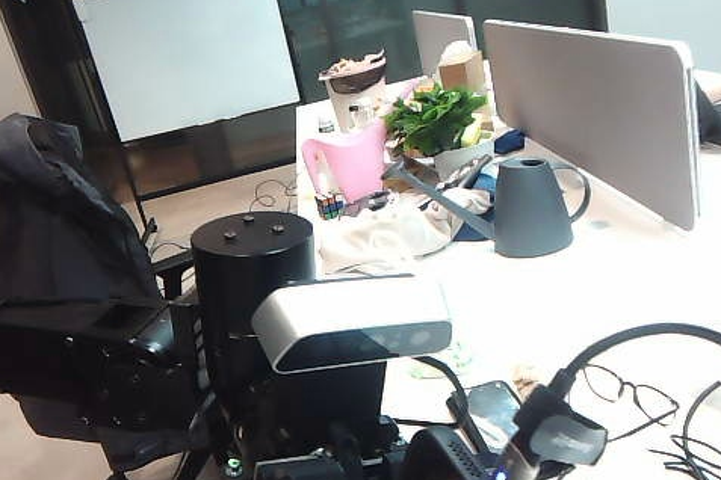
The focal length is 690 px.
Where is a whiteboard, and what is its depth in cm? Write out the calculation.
Location: (191, 52)
Edges: (99, 70), (283, 29)
Size in pixels = sqrt((283 - 99)^2 + (70 - 29)^2) = 189 px
Physical size ≈ 118.2 cm
Depth = focal length * physical size / size in pixels = 690 * 118.2 / 189 = 431.5 cm
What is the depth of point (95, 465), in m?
2.329
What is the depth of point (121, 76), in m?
4.336
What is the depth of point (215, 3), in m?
4.256
